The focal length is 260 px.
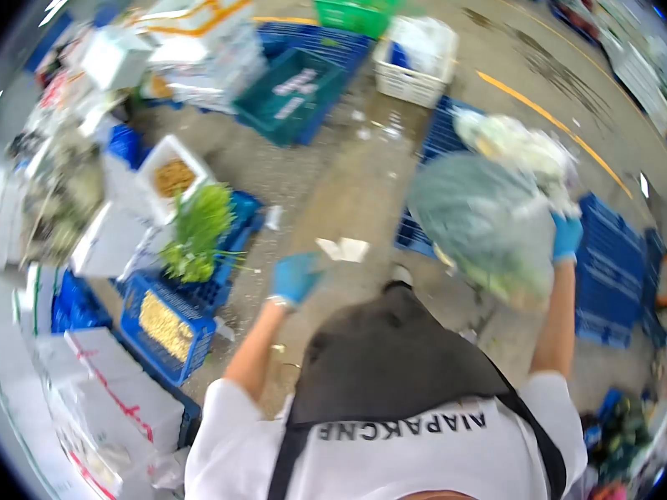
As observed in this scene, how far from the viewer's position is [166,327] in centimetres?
131.6

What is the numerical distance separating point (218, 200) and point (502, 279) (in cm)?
134.9

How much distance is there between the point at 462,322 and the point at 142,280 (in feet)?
6.394

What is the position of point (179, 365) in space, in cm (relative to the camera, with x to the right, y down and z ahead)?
(-92.2, 68.4, 121.2)

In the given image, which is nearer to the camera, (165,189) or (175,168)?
(175,168)

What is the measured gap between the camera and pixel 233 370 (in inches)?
15.46

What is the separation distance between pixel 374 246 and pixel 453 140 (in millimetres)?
821

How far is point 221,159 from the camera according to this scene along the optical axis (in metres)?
1.660

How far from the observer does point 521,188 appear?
40.9 cm

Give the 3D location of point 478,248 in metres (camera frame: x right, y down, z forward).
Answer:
(0.384, -0.002, 0.606)

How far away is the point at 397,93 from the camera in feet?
4.763

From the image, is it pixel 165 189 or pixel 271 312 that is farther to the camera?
pixel 165 189

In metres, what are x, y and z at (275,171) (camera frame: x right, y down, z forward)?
(-0.386, -0.517, 1.620)

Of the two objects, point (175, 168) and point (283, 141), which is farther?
point (283, 141)

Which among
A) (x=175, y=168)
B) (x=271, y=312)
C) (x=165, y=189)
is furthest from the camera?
(x=165, y=189)

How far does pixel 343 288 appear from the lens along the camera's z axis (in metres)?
1.545

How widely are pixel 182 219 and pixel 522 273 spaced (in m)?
1.510

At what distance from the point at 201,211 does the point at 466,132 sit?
5.113 feet

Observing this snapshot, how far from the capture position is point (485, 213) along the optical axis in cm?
52.0

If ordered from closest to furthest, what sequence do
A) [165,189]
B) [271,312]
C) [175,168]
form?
[271,312] < [175,168] < [165,189]

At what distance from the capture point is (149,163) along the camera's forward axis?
48.39 inches

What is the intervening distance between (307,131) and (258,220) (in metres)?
0.614

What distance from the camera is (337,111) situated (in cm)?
155.3
